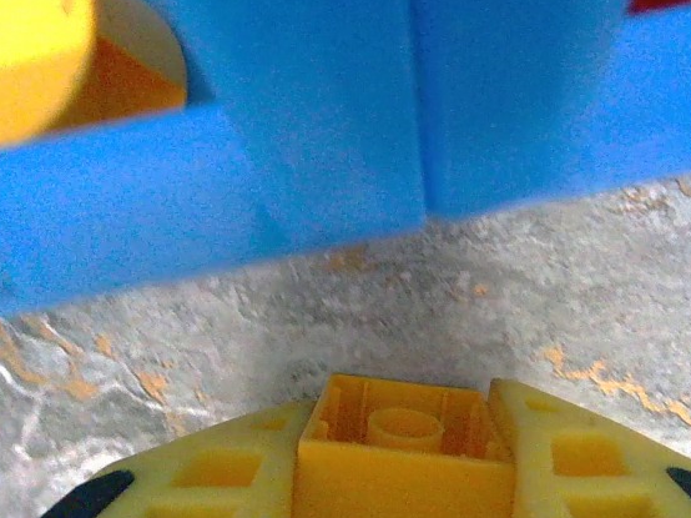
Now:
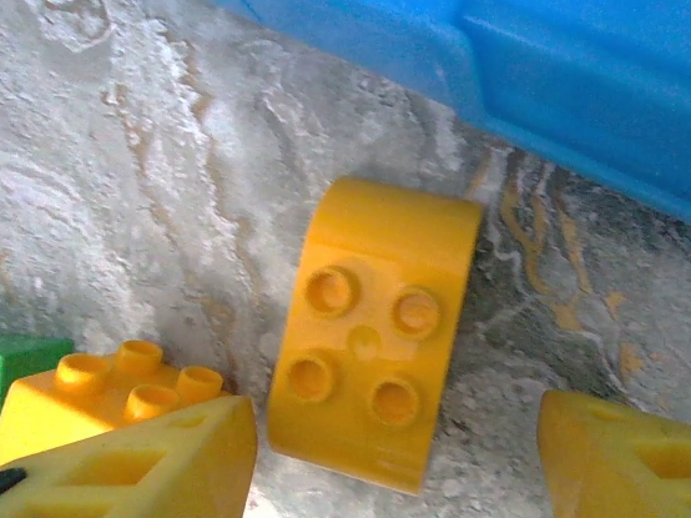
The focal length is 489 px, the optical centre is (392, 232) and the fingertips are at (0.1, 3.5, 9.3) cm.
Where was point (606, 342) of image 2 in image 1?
[125, 381]
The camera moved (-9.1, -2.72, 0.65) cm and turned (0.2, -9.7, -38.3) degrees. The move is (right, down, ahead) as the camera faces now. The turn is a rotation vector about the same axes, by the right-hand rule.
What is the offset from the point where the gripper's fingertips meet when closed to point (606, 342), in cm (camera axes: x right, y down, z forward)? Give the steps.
Same point in image 1: (125, 381)
Lens distortion: small
Without the rotation = (125, 381) rotated by (-0.2, 9.7, 38.3) degrees = (188, 214)
Disparity in x = 188 − 606 = -418 px
Pixels from centre = 188 − 392 = -204 px
Depth = (focal length × move right − pixels from centre × move ahead) / disparity = (489 × (-9.1) − (-204) × 0.65) / (-418) = (-4449.9 − (-132.6)) / (-418) = -4317.3 / (-418) = 10.3 cm
Right of the camera = (x − centre x) × depth / focal length = (606 − 392) × 10.3 / 489 = 4.5 cm
Down from the camera = (y − centre y) × depth / focal length = (342 − 232) × 10.3 / 489 = 2.3 cm
Offset = (right, down, depth) − fingertips = (4.5, 2.3, 10.3) − (0.1, 3.5, 9.3) = (4.4, -1.2, 1.0) cm
If I closed now, would that point be between the fingertips? maybe
